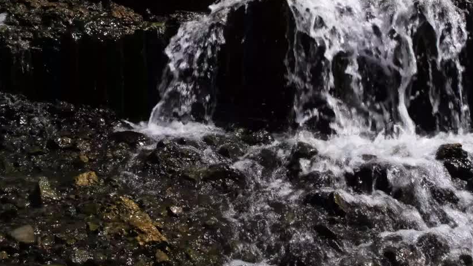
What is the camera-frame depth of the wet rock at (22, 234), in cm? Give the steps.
Edge pixels: (9, 233), (35, 233)
Physical size parallel to the image plane ≈ 22.9 cm
Apparent size = 35 - 9 = 26 px
Focal length ≈ 560 px
Depth = focal length * physical size / apparent size = 560 * 22.9 / 26 = 493.2 cm
